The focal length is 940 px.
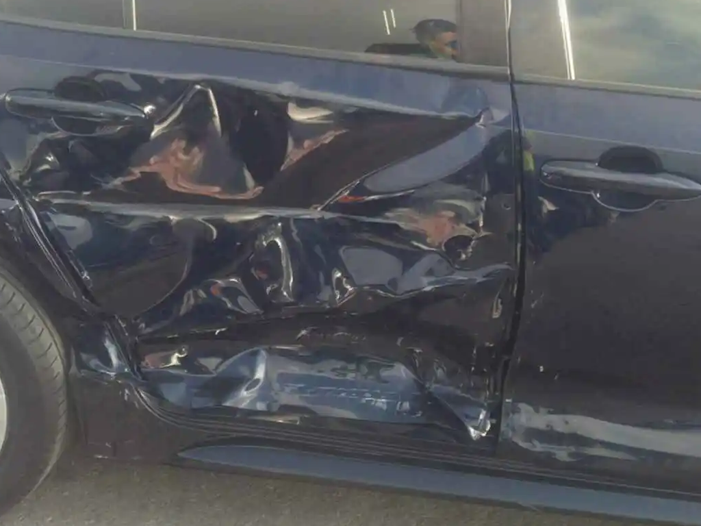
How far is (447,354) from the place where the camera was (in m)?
2.05

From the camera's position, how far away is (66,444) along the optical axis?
222 cm

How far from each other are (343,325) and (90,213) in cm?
60

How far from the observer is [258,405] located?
214 cm

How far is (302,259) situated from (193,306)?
0.90 feet

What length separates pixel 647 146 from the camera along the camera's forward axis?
1.85 m

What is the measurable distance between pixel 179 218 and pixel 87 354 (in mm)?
402

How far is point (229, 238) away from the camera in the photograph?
6.58 feet

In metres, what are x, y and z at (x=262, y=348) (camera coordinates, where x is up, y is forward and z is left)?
(-0.19, 2.12, 0.20)

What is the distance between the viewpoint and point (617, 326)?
197 cm

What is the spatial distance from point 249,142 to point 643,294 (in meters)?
0.85

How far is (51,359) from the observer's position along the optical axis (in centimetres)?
210

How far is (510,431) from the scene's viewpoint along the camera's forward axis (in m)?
2.08

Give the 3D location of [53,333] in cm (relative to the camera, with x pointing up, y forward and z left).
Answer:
(-16, 212, 67)

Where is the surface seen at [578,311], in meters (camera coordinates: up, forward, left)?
(-0.10, 1.96, -0.46)

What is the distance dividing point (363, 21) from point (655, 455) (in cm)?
110

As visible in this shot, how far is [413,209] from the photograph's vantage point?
1939mm

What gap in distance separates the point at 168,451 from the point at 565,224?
1.03m
